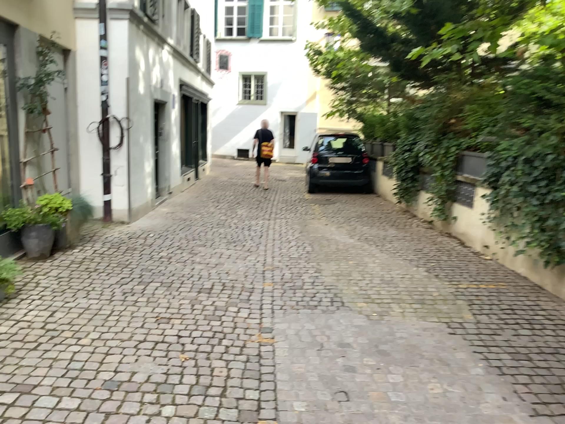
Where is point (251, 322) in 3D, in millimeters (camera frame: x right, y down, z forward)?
(-201, 844, 3590)

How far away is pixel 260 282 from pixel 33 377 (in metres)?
2.31

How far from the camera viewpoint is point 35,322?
3.27 m

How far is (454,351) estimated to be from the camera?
319 cm

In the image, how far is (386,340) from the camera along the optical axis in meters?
3.35

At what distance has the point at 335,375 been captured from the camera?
9.30 ft

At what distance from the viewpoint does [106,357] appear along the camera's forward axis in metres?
2.89

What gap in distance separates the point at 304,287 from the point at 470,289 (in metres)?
1.62

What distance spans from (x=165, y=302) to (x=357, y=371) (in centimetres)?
174

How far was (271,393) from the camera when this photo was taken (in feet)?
8.61

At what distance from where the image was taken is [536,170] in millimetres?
4523

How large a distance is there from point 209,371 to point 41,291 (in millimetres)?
1920

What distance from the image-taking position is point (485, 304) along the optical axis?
4129mm

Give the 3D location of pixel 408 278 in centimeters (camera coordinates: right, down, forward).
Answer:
(135, 68, 484)

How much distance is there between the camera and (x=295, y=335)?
339 cm

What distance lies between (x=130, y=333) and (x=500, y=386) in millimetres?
2399

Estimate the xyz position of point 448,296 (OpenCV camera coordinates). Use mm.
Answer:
(1577, 775, 4340)
